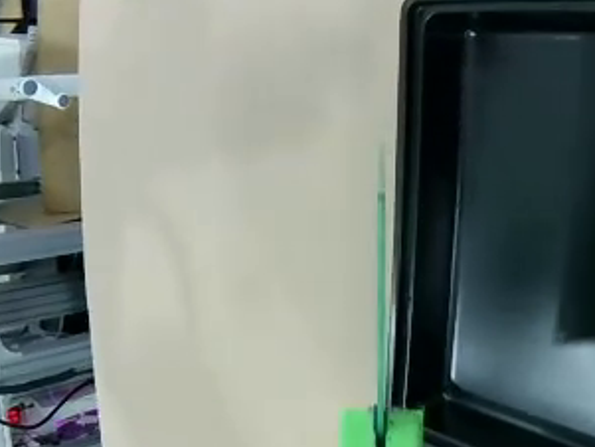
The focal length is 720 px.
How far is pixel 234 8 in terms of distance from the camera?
39.3 cm

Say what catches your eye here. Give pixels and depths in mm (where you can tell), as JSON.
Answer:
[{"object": "BCB", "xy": [380, 311]}, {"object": "tray", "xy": [578, 2], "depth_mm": 215}]

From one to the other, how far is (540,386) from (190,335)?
0.840 feet

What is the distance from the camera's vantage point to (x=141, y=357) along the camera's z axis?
519 millimetres

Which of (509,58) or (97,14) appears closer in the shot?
(509,58)

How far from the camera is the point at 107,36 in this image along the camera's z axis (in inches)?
19.94

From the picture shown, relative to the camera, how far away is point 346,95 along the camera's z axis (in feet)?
1.10

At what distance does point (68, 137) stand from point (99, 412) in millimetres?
1186

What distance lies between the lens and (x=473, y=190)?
28.7 centimetres

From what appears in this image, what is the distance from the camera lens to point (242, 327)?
419 millimetres

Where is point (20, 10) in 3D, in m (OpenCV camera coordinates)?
(-1.144, -0.868, 2.697)

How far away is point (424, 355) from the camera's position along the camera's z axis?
294 mm

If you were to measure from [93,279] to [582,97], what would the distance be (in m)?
0.43

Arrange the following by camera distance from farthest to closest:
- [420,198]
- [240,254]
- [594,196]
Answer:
[240,254]
[420,198]
[594,196]

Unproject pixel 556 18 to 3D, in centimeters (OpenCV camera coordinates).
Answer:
(9.0, -7.3, 23.3)

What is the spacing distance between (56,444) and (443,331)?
1.57 meters

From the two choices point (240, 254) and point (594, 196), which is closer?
point (594, 196)

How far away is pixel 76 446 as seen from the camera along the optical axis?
1.63 meters
